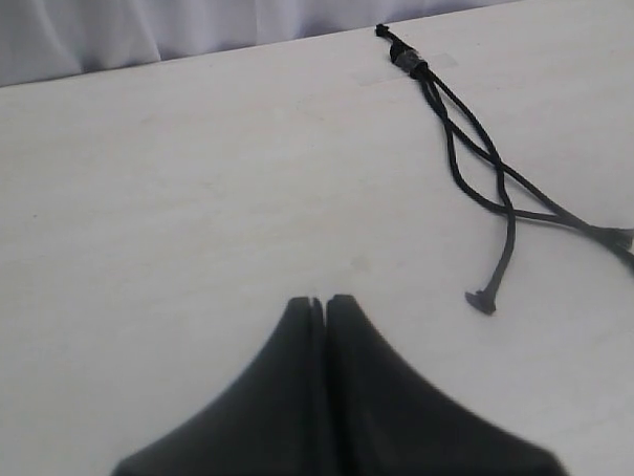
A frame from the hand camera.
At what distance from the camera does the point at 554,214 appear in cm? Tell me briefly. The estimated depth of the point at 554,214 from the camera is 49.4 cm.
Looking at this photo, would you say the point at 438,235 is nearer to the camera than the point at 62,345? No
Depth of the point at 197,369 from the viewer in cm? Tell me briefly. Along the camera's viewing axis, the point at 197,369 is 39.2 cm out.
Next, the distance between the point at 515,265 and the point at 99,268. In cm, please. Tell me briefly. A string stretched from the point at 515,265 to the point at 99,268 would measure 36.1 cm.
